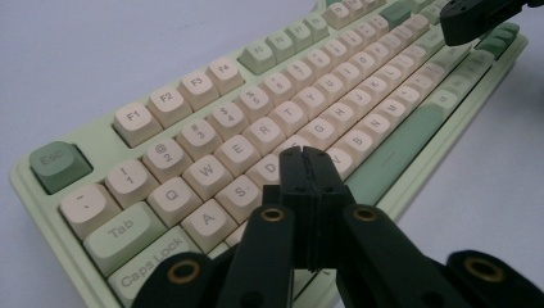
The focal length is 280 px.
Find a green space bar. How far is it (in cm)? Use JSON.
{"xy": [375, 176], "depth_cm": 14.1}
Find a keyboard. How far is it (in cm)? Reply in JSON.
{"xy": [350, 85], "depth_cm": 18.0}
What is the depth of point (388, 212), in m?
0.136
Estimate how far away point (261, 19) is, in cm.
26.8
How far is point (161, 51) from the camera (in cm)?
22.9
